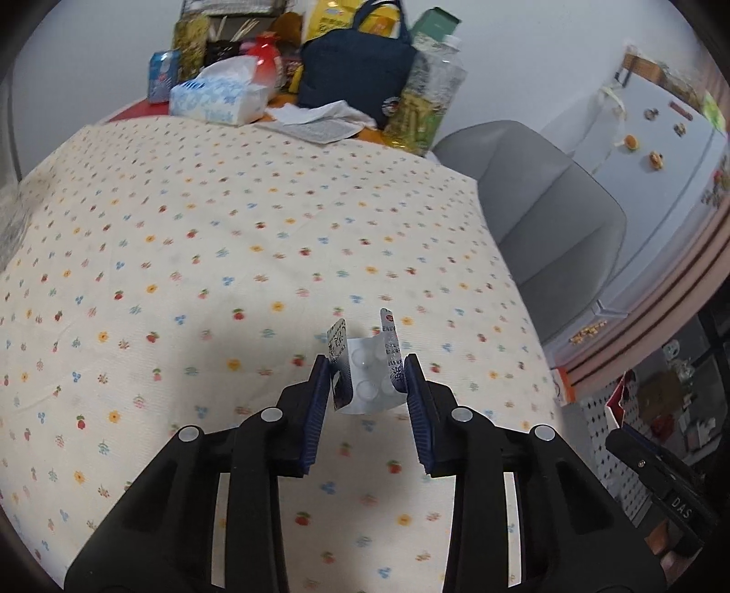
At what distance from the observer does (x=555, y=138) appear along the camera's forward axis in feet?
2.462

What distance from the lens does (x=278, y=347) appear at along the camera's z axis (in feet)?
0.502

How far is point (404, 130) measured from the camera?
41.2cm

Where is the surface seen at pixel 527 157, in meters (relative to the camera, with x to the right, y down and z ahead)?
(0.363, -0.299, 0.496)

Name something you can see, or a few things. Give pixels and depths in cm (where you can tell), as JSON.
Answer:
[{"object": "tissue pack", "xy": [219, 98], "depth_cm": 27.5}, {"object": "white fridge", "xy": [662, 151]}, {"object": "navy bag", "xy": [356, 69], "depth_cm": 37.6}, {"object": "empty pill blister pack", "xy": [365, 370], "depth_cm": 10.6}]

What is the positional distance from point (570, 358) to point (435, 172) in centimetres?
127.2

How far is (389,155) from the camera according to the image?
373 millimetres

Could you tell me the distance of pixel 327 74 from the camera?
381 mm

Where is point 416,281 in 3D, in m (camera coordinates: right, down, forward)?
(0.043, -0.009, 0.228)

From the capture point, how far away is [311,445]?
7.1cm

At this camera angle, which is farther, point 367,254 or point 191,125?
point 191,125

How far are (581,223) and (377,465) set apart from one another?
555 millimetres

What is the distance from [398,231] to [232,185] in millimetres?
167

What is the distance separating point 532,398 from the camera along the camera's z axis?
7.41 inches

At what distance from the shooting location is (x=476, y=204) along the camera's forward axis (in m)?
0.403

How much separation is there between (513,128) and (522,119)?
38.9cm

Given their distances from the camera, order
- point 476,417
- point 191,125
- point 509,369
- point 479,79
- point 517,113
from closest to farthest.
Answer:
point 476,417 → point 509,369 → point 191,125 → point 479,79 → point 517,113
